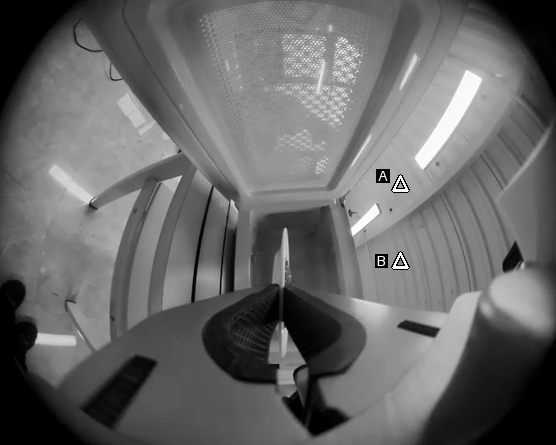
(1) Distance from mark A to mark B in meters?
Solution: Straight line: 0.91 m.
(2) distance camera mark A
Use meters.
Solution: It's 1.19 m away.
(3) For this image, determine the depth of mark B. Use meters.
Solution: That's 1.19 m.
